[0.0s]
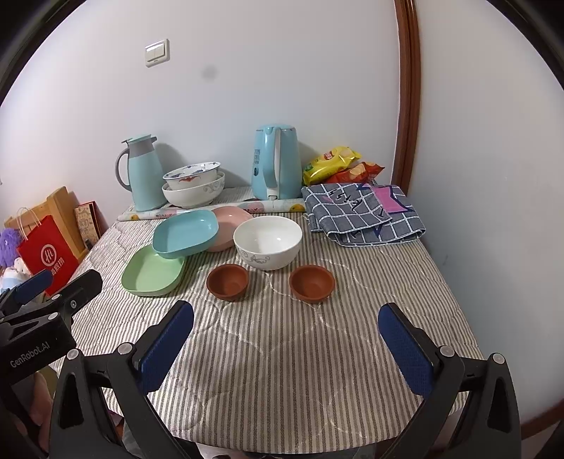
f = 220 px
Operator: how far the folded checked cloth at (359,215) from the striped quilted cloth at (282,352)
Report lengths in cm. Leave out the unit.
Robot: 34.3
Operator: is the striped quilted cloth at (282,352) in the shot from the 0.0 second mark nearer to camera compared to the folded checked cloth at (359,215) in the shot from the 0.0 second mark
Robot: Yep.
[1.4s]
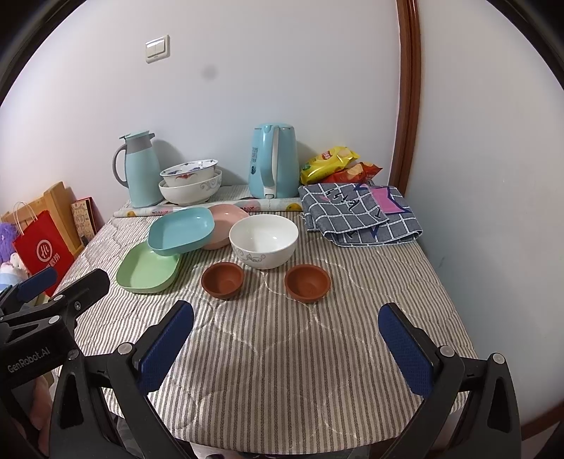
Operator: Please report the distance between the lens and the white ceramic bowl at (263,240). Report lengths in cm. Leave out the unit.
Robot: 42.9
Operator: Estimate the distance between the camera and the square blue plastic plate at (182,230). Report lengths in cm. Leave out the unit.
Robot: 43.3
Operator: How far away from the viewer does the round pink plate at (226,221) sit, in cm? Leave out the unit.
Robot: 52.3
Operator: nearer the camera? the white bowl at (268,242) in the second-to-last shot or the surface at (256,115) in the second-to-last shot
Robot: white bowl at (268,242) in the second-to-last shot
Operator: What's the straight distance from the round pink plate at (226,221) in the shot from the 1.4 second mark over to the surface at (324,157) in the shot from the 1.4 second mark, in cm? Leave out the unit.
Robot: 34.1
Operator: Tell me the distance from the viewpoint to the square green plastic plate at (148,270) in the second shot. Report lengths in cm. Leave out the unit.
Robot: 37.9
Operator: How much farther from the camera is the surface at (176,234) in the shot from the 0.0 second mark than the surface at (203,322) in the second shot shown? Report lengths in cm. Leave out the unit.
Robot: 13.8
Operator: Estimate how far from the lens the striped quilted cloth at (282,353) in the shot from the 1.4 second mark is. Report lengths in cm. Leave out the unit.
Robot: 26.7
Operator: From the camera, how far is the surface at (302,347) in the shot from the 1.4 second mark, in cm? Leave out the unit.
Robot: 27.4
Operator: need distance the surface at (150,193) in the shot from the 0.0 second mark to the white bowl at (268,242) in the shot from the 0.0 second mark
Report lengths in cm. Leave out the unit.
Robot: 44.8
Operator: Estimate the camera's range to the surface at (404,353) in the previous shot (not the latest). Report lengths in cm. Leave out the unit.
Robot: 7.6
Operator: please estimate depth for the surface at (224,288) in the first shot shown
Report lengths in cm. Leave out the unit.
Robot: 35.8
